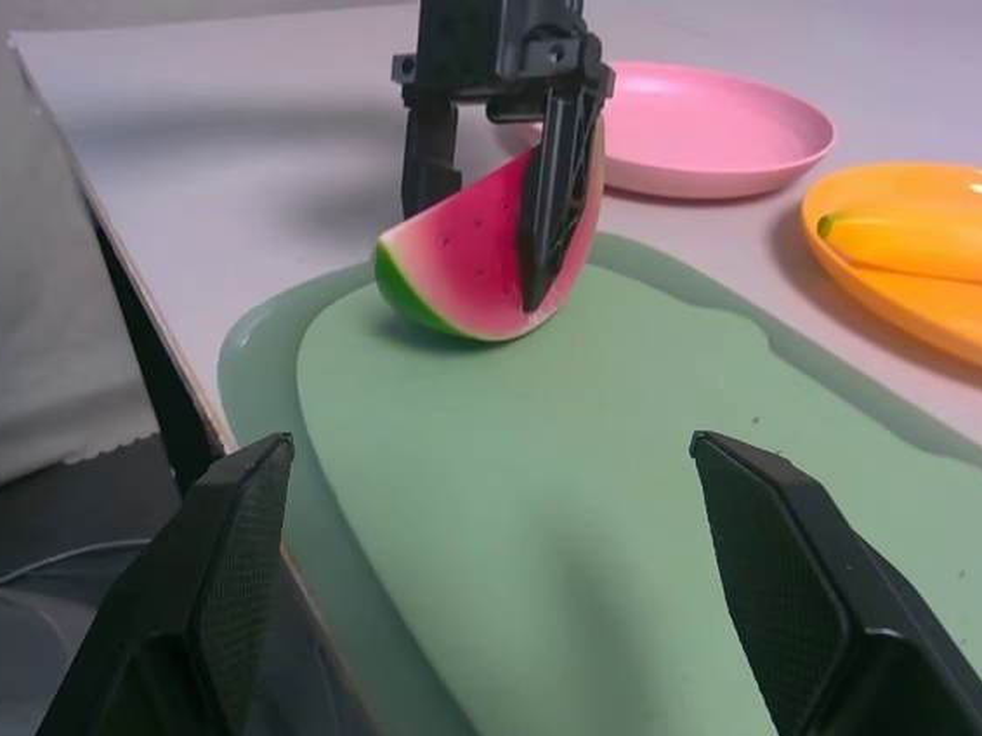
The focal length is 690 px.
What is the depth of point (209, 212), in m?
0.33
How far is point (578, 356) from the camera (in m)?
0.25
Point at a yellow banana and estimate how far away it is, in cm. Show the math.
Position in the image: (949, 242)
Edges: (909, 203), (909, 273)
Apparent size = 273 - 203 = 70 px
Real size ≈ 2.9 cm
Distance = focal length * real size / apparent size = 690 * 2.9 / 70 = 28.6 cm
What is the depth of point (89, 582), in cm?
94.0
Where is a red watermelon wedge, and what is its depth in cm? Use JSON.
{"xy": [448, 264], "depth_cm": 22.1}
